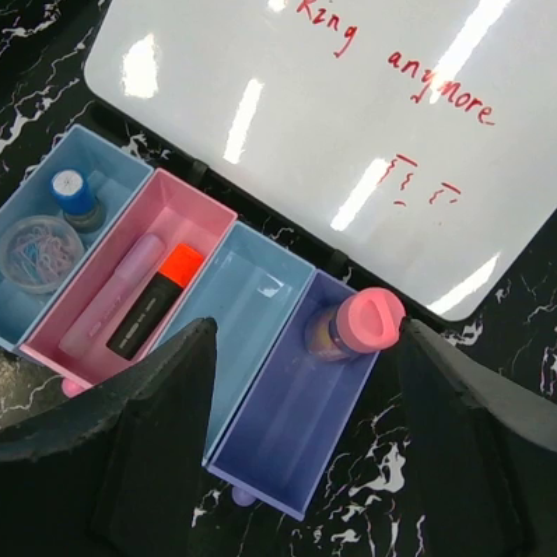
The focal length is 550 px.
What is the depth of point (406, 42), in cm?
43.2
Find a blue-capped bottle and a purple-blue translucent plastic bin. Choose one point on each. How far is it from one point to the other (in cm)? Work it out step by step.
Blue-capped bottle: pixel (84, 212), depth ≈ 44.2 cm
Purple-blue translucent plastic bin: pixel (277, 447), depth ≈ 45.1 cm
Gap in the image plane ≈ 24.8 cm
Depth gap = 45.1 − 44.2 = 0.9 cm
Straight-line distance = √(gap in the image plane² + depth gap²) = √(24.8² + 0.9²) = 24.8 cm
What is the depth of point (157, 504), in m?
0.095
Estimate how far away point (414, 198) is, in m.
0.467
